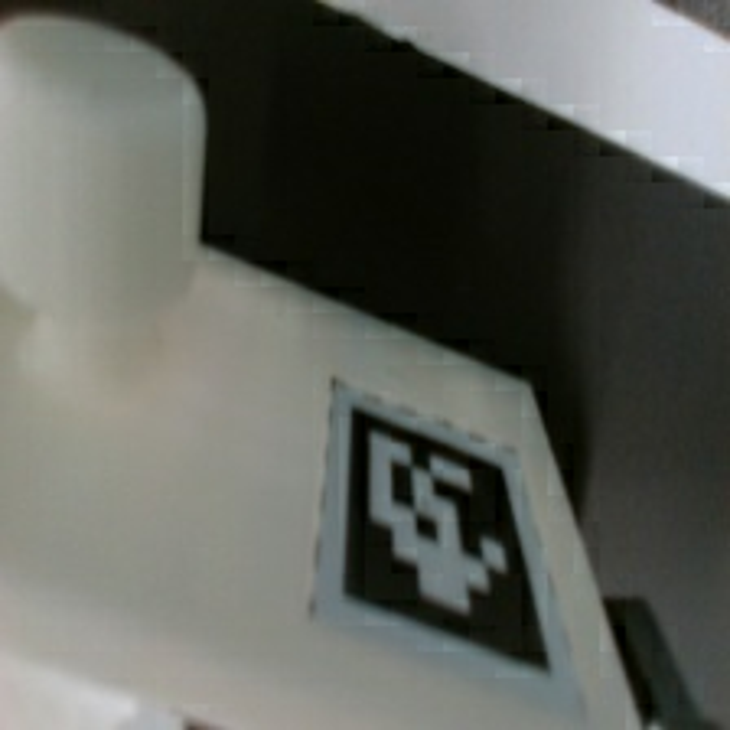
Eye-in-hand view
**How far away does the surface at x=529, y=506 sit from the point where this was shot (centimeters)?**
6.3 centimeters.

**Please report the distance between the lens and the surface at x=689, y=562. Use centimeters.**
9.1 centimeters.

**Find the distance between the surface at x=712, y=291 and the camera. Use centimeters.**
8.0 centimeters.

**So how far away from us is the surface at x=500, y=487 in this picture (centimeters)?**
6.3 centimeters.

**How far away does the surface at x=340, y=223 sit from the point where this was shot (centimeters)?**
7.7 centimeters.

